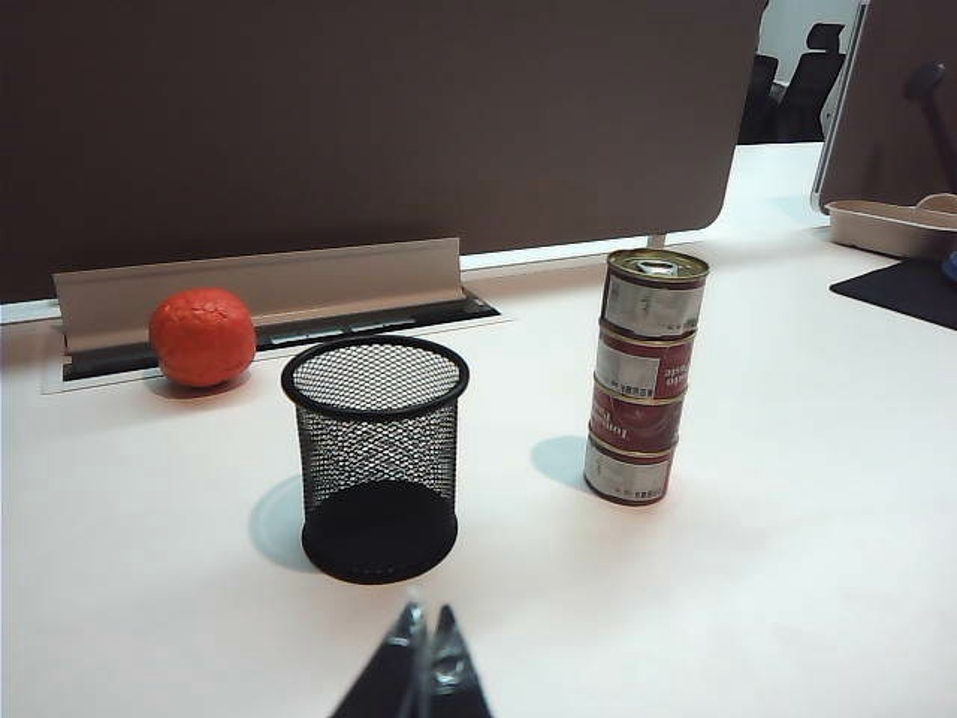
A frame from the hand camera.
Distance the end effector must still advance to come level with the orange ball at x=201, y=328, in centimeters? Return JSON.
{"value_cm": 36}
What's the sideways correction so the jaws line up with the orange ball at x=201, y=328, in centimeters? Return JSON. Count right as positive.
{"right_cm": -20}
